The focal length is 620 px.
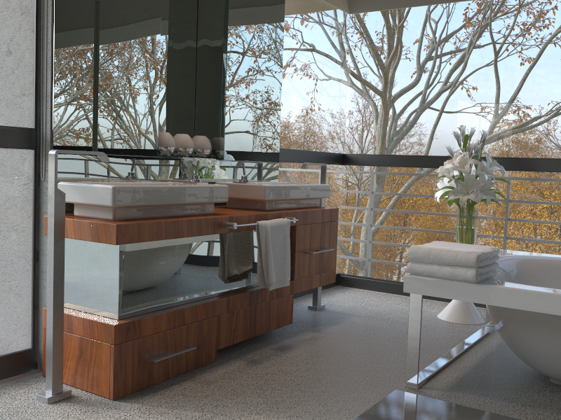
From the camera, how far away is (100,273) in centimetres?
258

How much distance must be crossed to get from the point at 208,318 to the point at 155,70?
1278 mm

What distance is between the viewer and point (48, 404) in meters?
2.41

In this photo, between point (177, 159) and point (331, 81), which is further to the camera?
point (331, 81)

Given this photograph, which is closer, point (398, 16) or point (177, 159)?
point (177, 159)

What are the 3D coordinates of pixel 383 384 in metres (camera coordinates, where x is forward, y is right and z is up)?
(2.78, 0.46, -0.78)

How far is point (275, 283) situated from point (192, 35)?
1.59m

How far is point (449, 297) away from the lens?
2641 millimetres

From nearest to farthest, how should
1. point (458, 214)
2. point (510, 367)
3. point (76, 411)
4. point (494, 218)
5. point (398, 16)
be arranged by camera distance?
point (76, 411) < point (510, 367) < point (458, 214) < point (494, 218) < point (398, 16)

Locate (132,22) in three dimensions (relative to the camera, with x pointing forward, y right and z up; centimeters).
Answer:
(300, -72, 91)

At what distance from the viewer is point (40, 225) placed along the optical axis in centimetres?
276

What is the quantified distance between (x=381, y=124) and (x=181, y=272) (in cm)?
1620

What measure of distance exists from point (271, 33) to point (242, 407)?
8.13 ft

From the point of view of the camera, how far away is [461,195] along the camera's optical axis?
3.89 meters

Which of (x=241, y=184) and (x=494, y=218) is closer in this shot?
(x=241, y=184)

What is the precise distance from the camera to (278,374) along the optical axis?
2858 mm

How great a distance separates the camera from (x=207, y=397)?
2.54 m

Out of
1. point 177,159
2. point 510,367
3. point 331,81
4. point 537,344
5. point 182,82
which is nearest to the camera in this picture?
point 537,344

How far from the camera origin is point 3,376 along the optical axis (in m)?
2.67

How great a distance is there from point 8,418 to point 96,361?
38cm

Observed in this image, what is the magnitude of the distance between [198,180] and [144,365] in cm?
97

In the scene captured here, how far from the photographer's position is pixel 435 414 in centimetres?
246

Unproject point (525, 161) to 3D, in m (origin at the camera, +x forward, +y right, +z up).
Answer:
(4.27, 1.68, 0.33)
